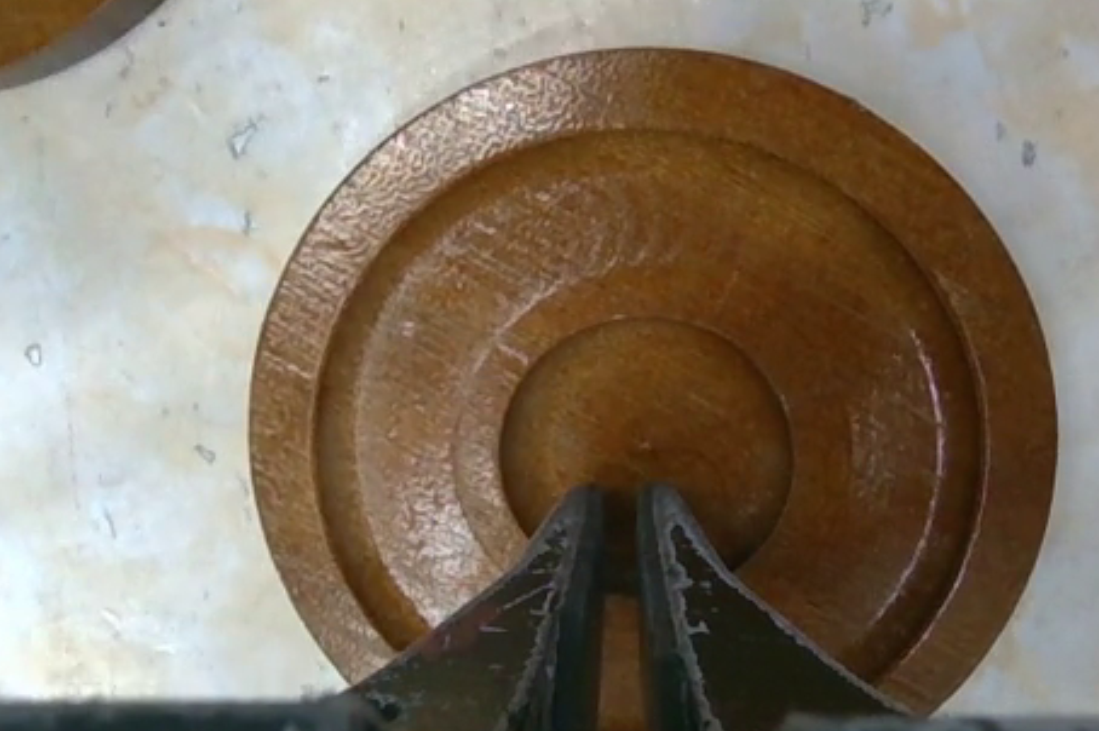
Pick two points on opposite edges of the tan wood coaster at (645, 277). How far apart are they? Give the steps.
Real size: about 10.8 cm
Edge pixels: (260, 351), (1051, 394)
Apparent size = sqrt((1051 - 260)^2 + (394 - 351)^2) = 792 px
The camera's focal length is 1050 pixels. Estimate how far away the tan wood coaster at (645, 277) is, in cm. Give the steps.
Depth = focal length * real size / apparent size = 1050 * 10.8 / 792 = 14.3 cm
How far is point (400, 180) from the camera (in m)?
0.139
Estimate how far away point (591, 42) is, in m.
0.140
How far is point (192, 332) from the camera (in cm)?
15.2
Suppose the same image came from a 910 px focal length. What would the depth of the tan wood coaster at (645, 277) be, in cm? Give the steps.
Depth = focal length * real size / apparent size = 910 * 10.8 / 792 = 12.4 cm
